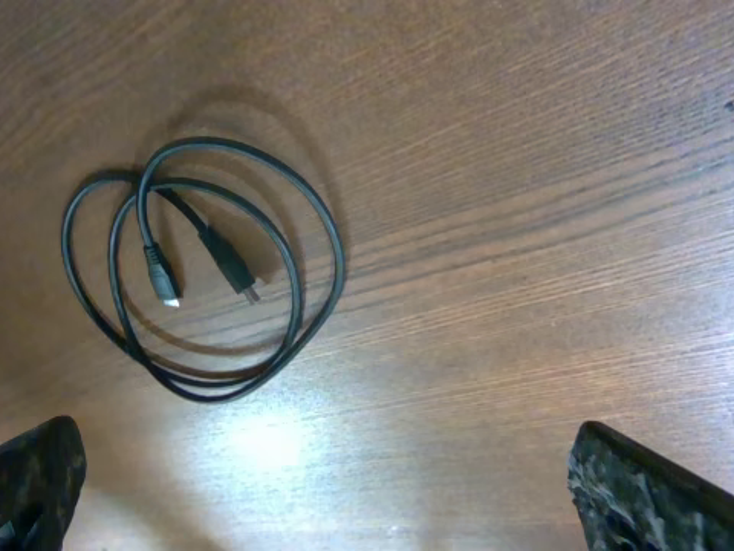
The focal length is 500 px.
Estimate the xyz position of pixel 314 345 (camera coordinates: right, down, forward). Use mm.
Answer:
(-33, 43, 304)

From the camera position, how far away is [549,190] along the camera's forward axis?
0.229 meters

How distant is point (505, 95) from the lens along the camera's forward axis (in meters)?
0.216

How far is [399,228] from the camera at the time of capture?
0.838 feet

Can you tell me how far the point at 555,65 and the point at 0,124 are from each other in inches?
12.60

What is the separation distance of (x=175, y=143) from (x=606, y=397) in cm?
26.6

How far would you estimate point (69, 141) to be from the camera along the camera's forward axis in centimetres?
28.5

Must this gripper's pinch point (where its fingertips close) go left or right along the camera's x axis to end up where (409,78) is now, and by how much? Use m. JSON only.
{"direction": "right", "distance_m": 0.027}

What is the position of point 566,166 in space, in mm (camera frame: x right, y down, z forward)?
(86, -48, 223)

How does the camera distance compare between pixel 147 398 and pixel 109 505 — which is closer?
pixel 147 398

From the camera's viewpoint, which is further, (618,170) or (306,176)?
(306,176)

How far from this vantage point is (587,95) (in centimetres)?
20.9

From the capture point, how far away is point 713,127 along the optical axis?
203 millimetres

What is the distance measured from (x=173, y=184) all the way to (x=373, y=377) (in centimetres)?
16.3

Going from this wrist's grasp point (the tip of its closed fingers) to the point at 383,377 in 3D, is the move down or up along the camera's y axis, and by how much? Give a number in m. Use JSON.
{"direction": "down", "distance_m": 0.027}

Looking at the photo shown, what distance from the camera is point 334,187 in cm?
25.5

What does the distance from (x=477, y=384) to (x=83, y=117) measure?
275 mm

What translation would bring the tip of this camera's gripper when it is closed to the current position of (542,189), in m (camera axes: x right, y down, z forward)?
(0.086, -0.073, 0.135)

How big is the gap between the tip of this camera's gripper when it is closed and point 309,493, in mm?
305

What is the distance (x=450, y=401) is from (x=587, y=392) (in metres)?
0.073

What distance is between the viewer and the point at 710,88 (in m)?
0.198

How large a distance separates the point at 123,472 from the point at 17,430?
12.2cm

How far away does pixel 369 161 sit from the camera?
244 mm

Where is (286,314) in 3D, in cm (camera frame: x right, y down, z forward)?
(-4.9, 2.4, 29.9)

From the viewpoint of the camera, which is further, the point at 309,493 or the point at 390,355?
the point at 309,493

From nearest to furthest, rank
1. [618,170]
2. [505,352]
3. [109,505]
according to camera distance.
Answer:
[618,170] < [505,352] < [109,505]

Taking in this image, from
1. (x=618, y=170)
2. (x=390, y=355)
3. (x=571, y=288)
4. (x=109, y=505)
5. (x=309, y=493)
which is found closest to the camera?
(x=618, y=170)
